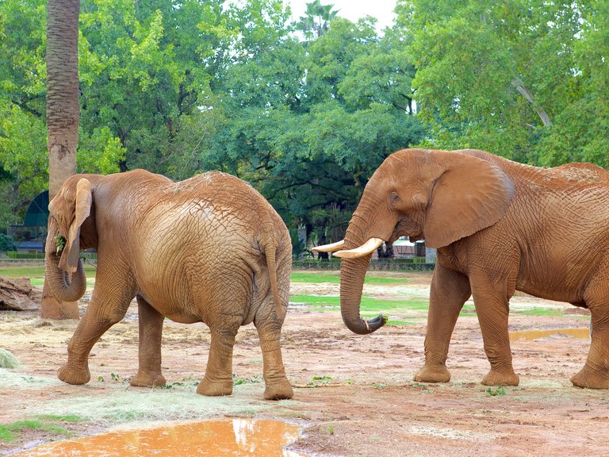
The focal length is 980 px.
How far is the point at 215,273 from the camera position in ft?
29.8

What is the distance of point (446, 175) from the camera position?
10583 mm

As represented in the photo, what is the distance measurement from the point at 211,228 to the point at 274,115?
4064 cm

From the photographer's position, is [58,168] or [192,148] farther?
[192,148]

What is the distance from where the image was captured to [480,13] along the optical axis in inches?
1659

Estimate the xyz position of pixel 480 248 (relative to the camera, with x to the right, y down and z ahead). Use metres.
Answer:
(1.89, 0.22, 10.38)

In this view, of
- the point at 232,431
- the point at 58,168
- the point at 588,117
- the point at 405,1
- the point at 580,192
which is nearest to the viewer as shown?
the point at 232,431

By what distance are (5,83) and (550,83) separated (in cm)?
2642

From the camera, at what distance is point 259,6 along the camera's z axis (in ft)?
179

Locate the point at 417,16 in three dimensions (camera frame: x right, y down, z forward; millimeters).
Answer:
(5378, -10095, 46265)

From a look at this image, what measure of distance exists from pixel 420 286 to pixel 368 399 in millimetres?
27649

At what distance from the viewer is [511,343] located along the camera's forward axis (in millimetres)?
16775

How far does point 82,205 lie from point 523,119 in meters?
34.2

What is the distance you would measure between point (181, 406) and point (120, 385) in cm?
196

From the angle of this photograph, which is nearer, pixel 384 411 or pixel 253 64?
pixel 384 411

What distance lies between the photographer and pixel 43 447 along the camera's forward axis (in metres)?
7.13

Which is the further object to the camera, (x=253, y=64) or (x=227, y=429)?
(x=253, y=64)

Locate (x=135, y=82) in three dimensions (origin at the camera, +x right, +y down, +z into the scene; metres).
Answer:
(-8.54, -7.42, 49.72)

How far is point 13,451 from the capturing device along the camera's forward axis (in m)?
6.97

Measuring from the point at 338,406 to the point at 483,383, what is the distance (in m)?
2.46

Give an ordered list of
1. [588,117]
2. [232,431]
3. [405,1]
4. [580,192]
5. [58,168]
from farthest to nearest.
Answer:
[405,1]
[588,117]
[58,168]
[580,192]
[232,431]

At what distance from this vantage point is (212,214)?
9241 millimetres

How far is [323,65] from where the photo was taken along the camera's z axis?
52.2 meters
